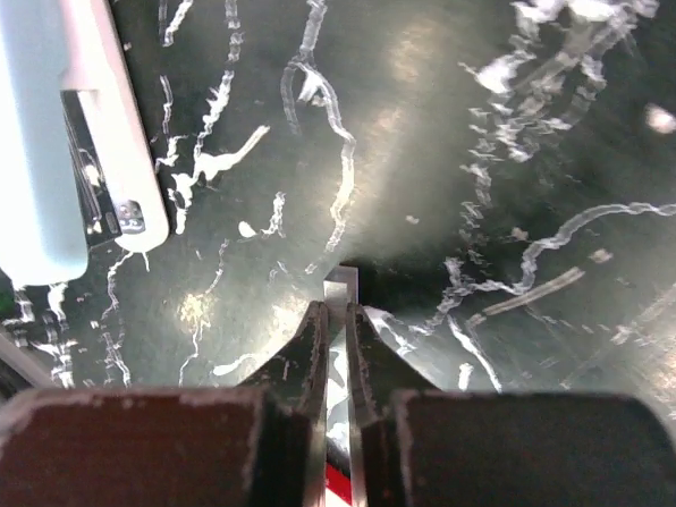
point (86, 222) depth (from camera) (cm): 16
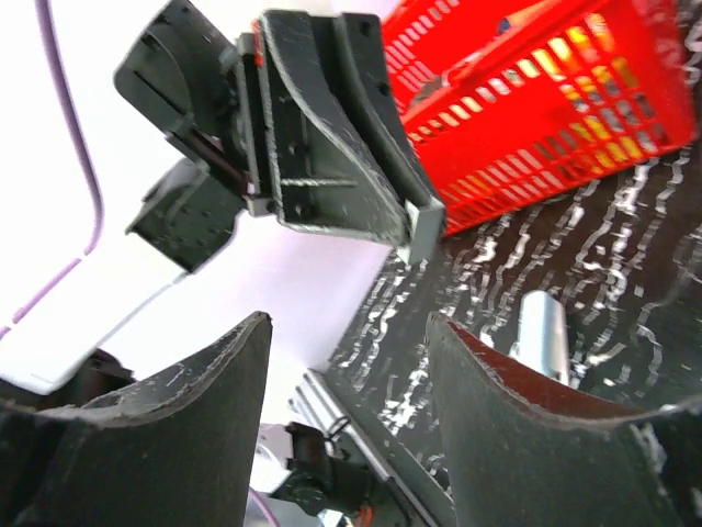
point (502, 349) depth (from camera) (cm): 52
